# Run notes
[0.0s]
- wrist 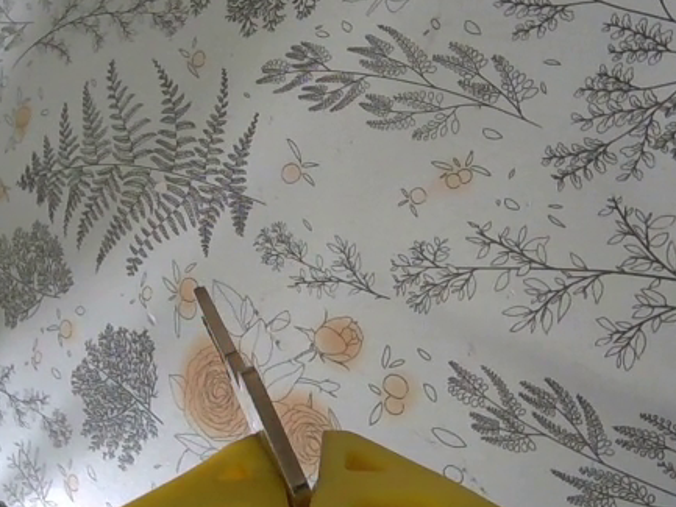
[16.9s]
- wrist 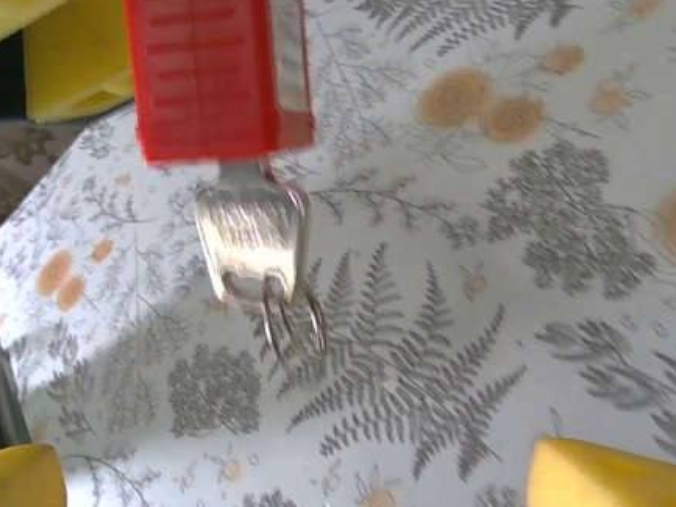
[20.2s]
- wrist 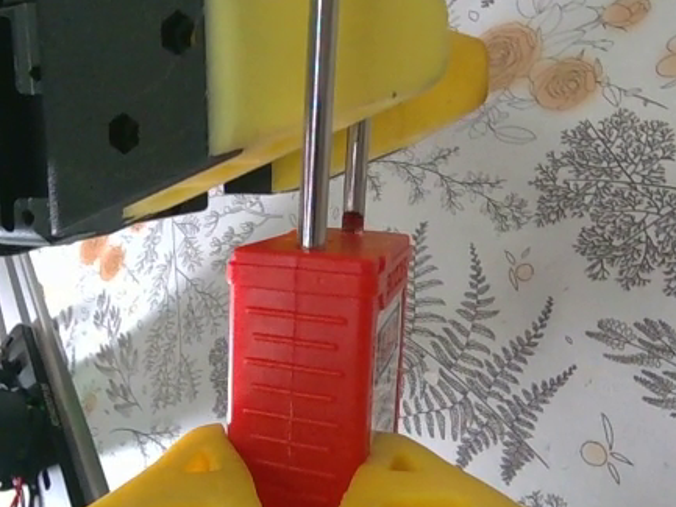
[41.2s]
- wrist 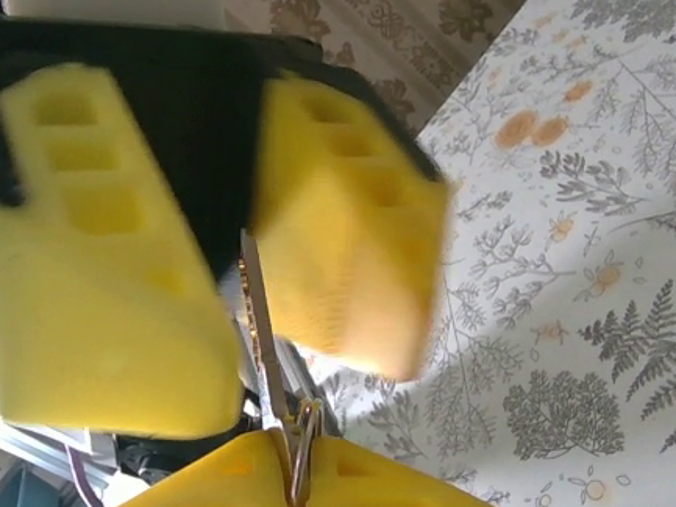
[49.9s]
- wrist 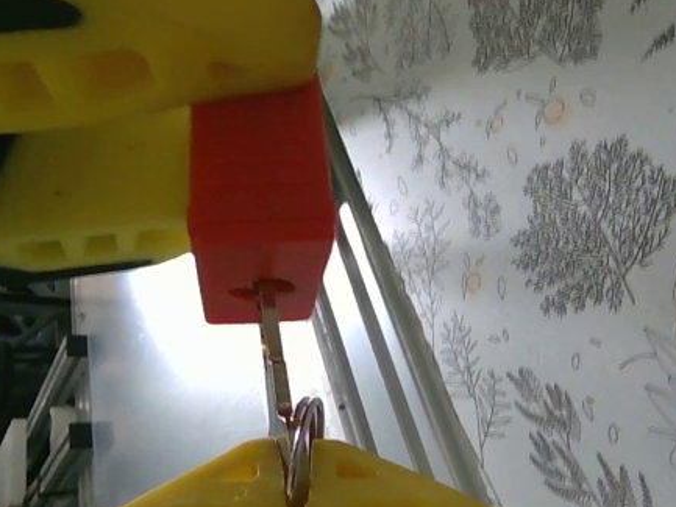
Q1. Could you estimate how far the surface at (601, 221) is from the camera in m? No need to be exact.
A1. 0.21

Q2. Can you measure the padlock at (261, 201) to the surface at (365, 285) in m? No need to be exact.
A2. 0.23

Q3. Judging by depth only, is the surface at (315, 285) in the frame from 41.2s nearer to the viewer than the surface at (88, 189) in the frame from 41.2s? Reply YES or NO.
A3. NO

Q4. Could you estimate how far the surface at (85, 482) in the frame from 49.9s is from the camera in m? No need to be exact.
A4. 0.70

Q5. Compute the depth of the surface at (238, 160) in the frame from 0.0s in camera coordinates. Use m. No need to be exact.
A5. 0.24

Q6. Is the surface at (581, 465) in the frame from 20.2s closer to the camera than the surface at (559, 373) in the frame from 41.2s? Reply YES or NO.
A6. YES

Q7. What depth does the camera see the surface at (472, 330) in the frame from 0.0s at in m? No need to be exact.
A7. 0.20

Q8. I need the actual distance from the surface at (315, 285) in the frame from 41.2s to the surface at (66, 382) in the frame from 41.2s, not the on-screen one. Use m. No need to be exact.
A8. 0.05

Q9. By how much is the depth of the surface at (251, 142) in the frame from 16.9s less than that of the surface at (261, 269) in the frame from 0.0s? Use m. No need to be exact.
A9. 0.16

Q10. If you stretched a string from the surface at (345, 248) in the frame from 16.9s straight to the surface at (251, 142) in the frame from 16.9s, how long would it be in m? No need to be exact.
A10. 0.24

